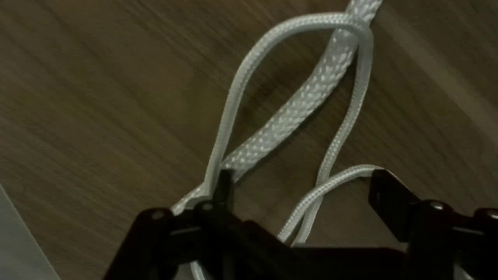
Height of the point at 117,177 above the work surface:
0.0 inches.
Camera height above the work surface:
5.9 inches.
